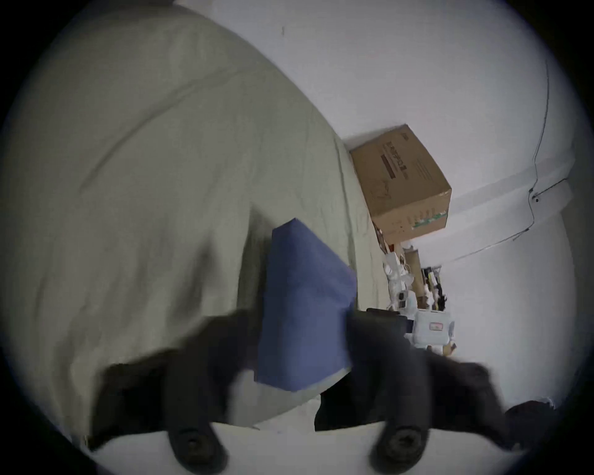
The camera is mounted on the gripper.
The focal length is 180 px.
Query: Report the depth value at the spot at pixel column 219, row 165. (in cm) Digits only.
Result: 18.5
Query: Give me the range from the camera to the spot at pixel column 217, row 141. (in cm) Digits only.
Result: 19.0
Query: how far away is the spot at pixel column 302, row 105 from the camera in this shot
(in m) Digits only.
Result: 0.609
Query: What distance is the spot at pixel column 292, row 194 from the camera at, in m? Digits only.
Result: 0.297
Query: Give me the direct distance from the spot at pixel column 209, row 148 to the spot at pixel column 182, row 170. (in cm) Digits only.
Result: 5.6
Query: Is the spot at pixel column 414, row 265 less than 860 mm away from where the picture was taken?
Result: no
